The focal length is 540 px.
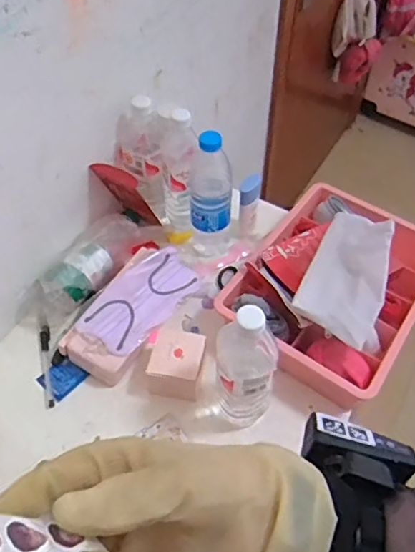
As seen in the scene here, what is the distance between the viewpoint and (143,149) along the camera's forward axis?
2.740 ft

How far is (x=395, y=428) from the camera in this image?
144.0 cm

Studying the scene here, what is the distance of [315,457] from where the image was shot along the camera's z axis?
0.35m

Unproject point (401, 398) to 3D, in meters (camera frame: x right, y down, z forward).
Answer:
(0.529, 0.332, 1.483)

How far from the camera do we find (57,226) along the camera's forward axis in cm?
78.2

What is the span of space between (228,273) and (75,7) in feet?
1.43

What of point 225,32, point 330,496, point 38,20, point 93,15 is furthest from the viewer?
point 225,32

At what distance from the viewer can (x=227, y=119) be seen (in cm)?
108.4

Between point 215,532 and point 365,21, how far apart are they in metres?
1.50

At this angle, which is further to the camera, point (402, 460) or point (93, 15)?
point (93, 15)

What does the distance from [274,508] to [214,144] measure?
507 mm

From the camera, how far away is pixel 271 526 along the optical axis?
0.978ft

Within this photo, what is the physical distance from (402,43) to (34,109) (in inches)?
67.96

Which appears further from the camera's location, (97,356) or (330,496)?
(97,356)

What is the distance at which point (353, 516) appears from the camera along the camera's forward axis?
322 mm

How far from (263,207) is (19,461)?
52.7 cm

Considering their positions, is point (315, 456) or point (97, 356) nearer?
point (315, 456)

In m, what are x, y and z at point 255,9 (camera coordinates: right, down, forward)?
(0.096, -0.530, 1.019)

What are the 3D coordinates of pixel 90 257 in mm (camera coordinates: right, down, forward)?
(-169, -28, 786)

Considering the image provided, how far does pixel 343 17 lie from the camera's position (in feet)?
4.68

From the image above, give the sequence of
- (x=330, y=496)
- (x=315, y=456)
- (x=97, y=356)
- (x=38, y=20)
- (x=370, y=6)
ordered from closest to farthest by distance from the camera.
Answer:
(x=330, y=496) < (x=315, y=456) < (x=38, y=20) < (x=97, y=356) < (x=370, y=6)

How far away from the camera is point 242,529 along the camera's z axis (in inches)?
11.49

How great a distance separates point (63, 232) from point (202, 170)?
0.23m
